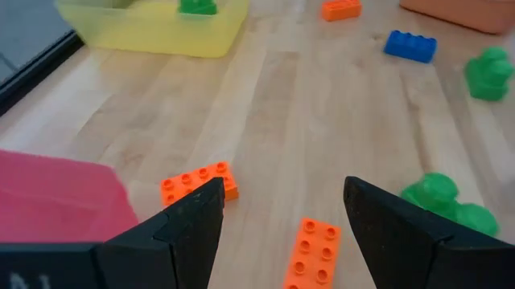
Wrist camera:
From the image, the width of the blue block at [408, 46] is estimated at 33 millimeters.
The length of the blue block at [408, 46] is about 62 millimeters.
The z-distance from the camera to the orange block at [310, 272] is 183 millimeters.
